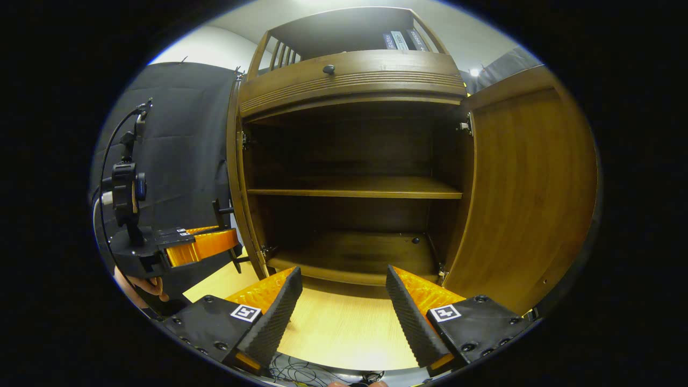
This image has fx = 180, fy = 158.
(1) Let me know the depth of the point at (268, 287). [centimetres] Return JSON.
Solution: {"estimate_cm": 11.1}
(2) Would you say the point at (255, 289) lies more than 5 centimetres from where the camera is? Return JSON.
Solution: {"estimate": true}
